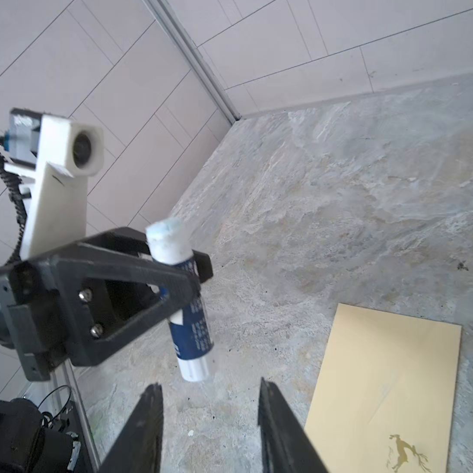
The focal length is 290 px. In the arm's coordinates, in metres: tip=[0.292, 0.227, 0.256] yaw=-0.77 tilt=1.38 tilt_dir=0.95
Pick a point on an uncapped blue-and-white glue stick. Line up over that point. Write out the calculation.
Uncapped blue-and-white glue stick: pixel (186, 313)
Where the gripper would land: below the image
Gap right in the image ≈ -0.038 m
Gap up in the image ≈ 0.064 m
Image right, in the arm's axes = (cos(yaw), sin(yaw)) = (cos(-0.77), sin(-0.77)) = (0.718, -0.696)
Image up, in the arm's axes = (-sin(yaw), cos(yaw)) = (0.696, 0.718)
Move = gap right × image right + gap up × image up = -0.038 × (0.718, -0.696) + 0.064 × (0.696, 0.718) = (0.017, 0.072) m
Target = tip + move = (0.292, 0.227) + (0.017, 0.072) = (0.309, 0.299) m
Distance to move = √(0.017² + 0.072²) = 0.074 m
Lined up before the move (within 0.02 m)? 0.074 ≥ 0.02, so no
